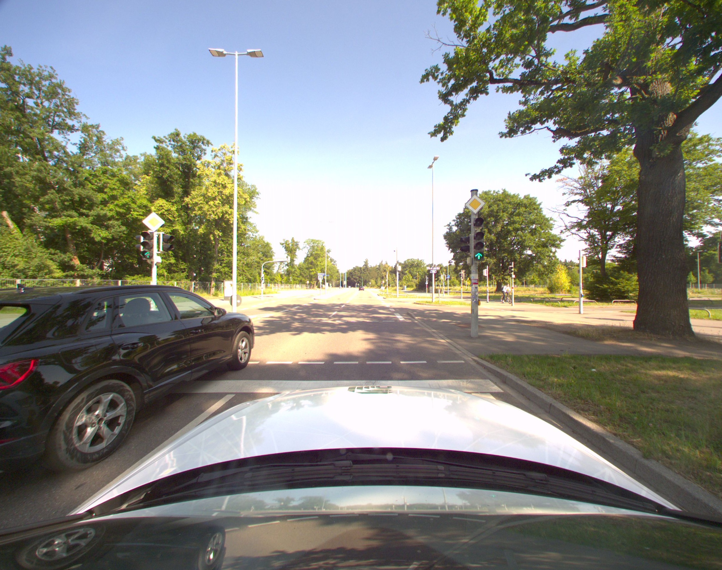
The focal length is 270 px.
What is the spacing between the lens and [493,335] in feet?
26.0

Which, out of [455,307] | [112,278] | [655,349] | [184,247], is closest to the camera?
[655,349]

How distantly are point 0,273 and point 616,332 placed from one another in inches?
1310

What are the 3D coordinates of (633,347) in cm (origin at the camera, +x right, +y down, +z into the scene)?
(624, 147, 630)

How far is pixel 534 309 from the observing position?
57.8 ft

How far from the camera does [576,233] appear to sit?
25085 mm

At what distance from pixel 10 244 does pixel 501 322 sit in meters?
31.0

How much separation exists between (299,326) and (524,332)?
7774 millimetres

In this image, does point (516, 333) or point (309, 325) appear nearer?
point (516, 333)

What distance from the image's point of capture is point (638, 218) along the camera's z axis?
7345 millimetres

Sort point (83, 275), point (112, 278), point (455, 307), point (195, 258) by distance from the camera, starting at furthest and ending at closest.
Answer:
point (195, 258) → point (112, 278) → point (83, 275) → point (455, 307)

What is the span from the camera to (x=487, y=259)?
4786 centimetres

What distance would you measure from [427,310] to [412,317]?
420cm

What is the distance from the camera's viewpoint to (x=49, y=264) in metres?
20.4

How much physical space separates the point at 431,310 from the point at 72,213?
28.4 meters

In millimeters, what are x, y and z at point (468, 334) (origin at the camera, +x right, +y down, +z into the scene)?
(3061, 1516, 8101)

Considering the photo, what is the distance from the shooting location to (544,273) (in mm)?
48033

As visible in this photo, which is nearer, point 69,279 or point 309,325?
point 309,325

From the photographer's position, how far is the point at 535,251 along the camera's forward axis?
146 feet

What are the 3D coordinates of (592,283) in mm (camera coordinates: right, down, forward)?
(20239, 34, 24177)

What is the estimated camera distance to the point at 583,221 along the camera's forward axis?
93.1 feet

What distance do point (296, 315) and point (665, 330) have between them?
1359cm

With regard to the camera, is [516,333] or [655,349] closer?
[655,349]
